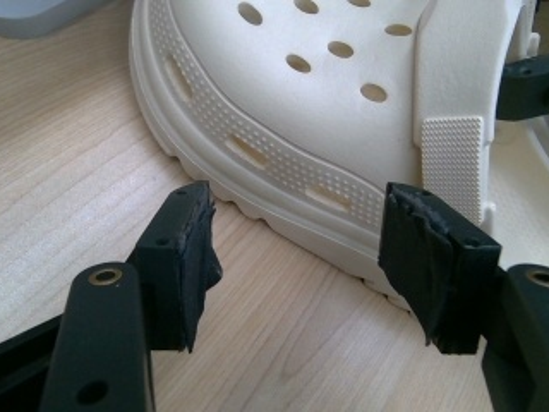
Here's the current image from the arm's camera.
**From this vantage point, how far off is the spot at (266, 285) (centimeters)?**
16.5 centimeters

**Checking: how far is the spot at (100, 119) from my camera right now (centimeters)?**
15.8 centimeters

**How far does the camera sit from the spot at (160, 199) (centimeters)?**
15.8 centimeters

**Which has the larger distance to the camera, the spot at (57, 383) or the spot at (301, 100)?**
the spot at (301, 100)

**Looking at this photo, what's the depth of the spot at (424, 261) (centimeters)?**
8.3 centimeters

**Could you estimate how far the spot at (74, 90) is from the camera (centimeters)?**
15.8 centimeters

**Judging from the image, how far is the spot at (160, 199) from the spot at (100, 119) (centimeters)?**
4.4 centimeters

